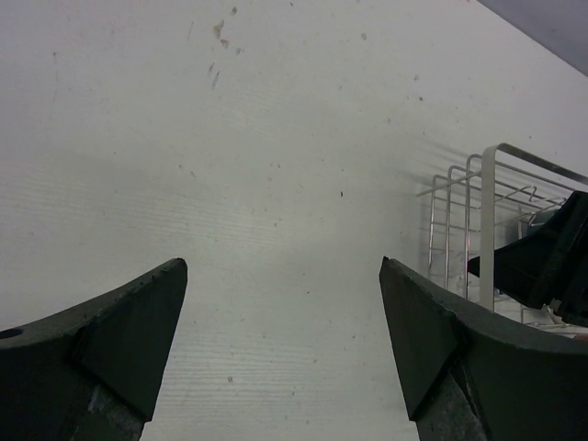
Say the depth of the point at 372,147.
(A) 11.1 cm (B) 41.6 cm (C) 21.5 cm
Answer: B
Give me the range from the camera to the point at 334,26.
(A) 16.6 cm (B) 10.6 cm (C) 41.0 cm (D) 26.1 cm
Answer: C
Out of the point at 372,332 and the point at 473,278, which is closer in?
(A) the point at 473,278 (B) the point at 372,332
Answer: B
